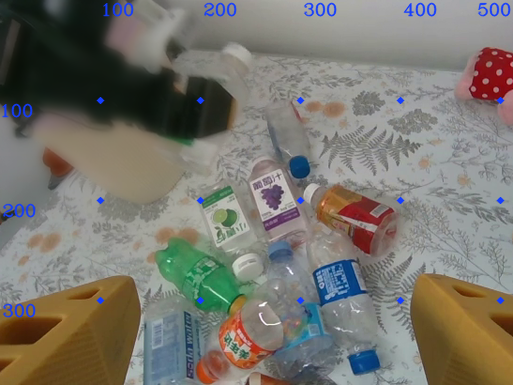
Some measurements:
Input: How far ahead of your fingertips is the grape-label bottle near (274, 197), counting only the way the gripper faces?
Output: Roughly 38.4cm.
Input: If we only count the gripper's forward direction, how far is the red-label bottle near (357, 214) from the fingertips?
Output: Roughly 30.7cm.
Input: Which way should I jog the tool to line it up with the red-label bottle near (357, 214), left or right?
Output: Right.
